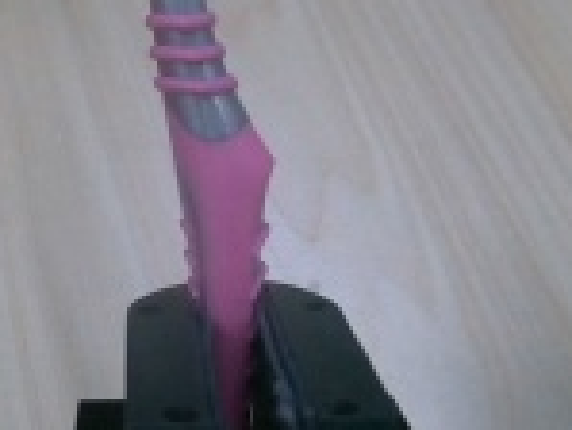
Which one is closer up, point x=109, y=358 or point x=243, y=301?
point x=243, y=301
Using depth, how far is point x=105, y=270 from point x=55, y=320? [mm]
20 mm
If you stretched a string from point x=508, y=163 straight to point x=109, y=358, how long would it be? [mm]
127 mm
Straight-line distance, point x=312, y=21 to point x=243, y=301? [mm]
202 mm
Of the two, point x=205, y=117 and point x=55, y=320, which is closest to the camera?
point x=205, y=117
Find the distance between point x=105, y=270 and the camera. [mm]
233 mm
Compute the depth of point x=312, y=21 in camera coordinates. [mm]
283 mm
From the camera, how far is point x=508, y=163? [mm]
254 mm
